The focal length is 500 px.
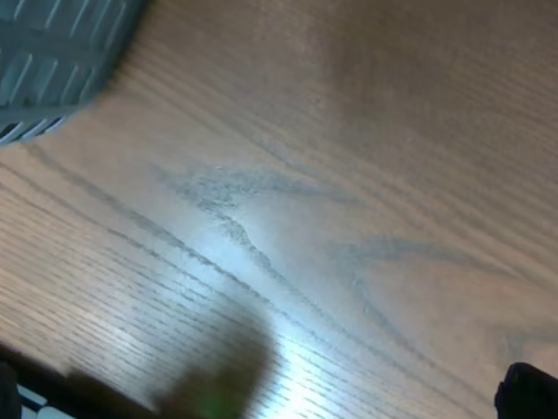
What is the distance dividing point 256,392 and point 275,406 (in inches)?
0.64

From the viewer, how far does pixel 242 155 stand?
12.10 inches

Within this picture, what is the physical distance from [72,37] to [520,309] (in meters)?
0.293

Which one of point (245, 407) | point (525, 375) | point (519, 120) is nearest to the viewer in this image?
point (525, 375)

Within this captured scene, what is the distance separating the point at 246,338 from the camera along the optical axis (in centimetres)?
32.6

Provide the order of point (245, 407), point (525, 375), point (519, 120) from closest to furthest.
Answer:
point (525, 375) → point (519, 120) → point (245, 407)

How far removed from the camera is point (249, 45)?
297mm

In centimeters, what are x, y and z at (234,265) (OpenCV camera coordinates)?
(-2.9, 3.6, 31.9)

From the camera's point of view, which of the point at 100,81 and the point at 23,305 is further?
the point at 23,305

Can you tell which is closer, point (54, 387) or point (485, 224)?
point (485, 224)

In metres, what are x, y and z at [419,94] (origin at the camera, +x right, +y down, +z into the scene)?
(0.081, -0.067, 0.294)

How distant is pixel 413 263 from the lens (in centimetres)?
31.0

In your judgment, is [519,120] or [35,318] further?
[35,318]

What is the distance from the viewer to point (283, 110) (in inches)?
11.87

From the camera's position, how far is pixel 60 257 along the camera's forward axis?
1.072 feet

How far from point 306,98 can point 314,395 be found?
19.2 cm

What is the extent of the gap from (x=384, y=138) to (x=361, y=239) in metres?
0.063

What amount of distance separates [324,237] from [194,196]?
86mm

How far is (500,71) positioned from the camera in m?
0.289

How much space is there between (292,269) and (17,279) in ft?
0.622

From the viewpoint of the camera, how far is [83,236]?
1.060ft

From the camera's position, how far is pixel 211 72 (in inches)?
11.84

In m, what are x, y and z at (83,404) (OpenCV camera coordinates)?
(-0.136, 0.135, 0.333)
